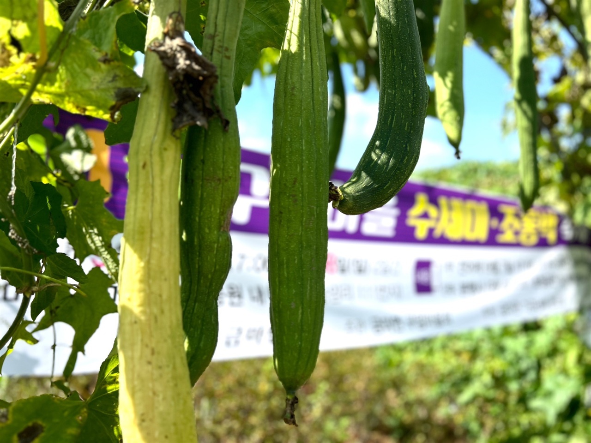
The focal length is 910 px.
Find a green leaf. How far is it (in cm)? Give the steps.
Location: (81, 311)
Opposite edges: (64, 376), (102, 272)
Apparent size = sqrt((102 - 64)**2 + (376 - 272)**2) = 111 px
Real size ~ 13.4 cm
Depth = focal length * real size / apparent size = 910 * 13.4 / 111 = 109.9 cm
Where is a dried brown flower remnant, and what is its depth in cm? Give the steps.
Location: (188, 77)
Opposite edges: (168, 18), (204, 126)
Apparent size = sqrt((204 - 168)**2 + (126 - 18)**2) = 114 px
Real size ~ 10.2 cm
Depth = focal length * real size / apparent size = 910 * 10.2 / 114 = 81.4 cm
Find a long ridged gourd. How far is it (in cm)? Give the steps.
Location: (336, 111)
Opposite edges: (329, 175), (335, 49)
Apparent size = sqrt((335 - 329)**2 + (175 - 49)**2) = 126 px
Real size ~ 21.3 cm
Depth = focal length * real size / apparent size = 910 * 21.3 / 126 = 153.8 cm
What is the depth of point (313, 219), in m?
0.867
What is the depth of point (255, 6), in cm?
101.5
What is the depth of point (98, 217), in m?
1.135
